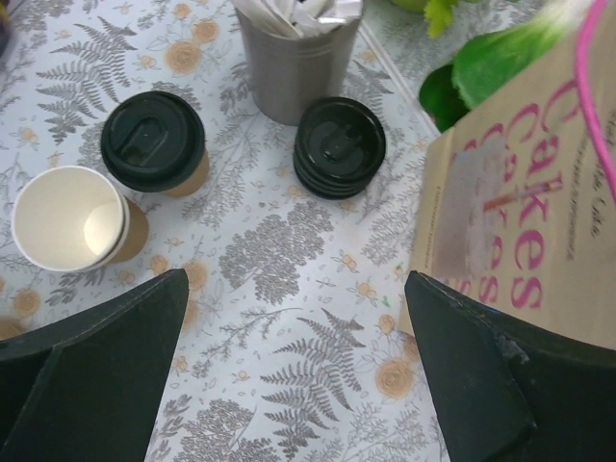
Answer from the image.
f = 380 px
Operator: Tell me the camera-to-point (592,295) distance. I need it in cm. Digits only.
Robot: 18
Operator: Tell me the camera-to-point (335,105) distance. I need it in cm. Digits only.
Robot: 37
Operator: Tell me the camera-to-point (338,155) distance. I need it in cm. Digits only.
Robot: 38
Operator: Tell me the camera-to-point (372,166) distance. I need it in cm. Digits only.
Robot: 37
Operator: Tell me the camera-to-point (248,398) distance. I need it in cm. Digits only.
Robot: 39
